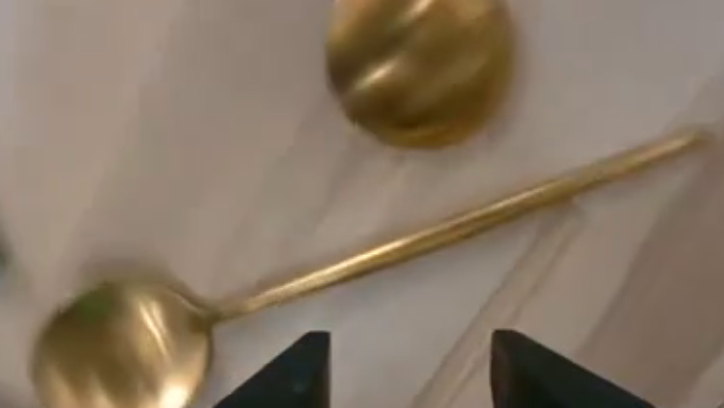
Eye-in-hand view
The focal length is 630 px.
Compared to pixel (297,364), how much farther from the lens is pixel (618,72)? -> Pixel (618,72) is 0.078m farther back.
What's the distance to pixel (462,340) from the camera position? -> The camera is 0.185m from pixel (462,340).
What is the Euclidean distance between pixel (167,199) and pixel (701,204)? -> Approximately 0.150m.
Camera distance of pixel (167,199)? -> About 0.184m from the camera.
